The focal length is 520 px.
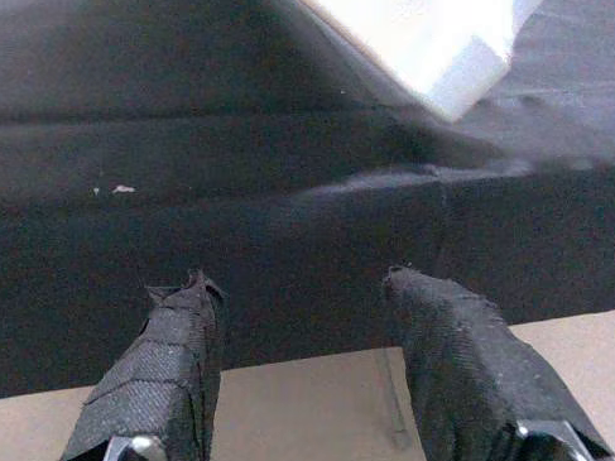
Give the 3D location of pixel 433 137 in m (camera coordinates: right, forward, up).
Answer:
(0.056, 0.236, 0.042)

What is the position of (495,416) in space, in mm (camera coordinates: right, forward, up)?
(23, 62, -22)

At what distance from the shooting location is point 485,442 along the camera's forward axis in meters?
0.064

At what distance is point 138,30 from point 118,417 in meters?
0.262

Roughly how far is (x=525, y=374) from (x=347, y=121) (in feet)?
0.612

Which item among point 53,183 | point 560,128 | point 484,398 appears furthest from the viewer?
point 560,128

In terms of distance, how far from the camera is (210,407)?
8.2cm

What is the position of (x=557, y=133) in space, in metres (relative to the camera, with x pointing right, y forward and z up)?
(0.115, 0.246, 0.045)

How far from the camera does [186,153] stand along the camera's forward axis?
0.211 m

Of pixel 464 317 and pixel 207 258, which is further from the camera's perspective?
pixel 207 258

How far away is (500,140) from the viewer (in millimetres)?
236

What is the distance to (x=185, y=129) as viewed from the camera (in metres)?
0.221

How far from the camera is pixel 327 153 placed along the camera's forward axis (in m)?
0.223

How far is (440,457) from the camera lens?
0.252ft

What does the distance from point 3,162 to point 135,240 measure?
2.44 inches

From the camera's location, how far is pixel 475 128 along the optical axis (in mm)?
241

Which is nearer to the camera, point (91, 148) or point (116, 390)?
point (116, 390)

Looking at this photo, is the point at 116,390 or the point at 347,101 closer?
the point at 116,390

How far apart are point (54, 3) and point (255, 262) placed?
207mm

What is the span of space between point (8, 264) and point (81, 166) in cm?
4.6

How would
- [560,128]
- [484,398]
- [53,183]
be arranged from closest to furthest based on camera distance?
[484,398]
[53,183]
[560,128]

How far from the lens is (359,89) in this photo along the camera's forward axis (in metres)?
0.261

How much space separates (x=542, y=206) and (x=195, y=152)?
15.3cm
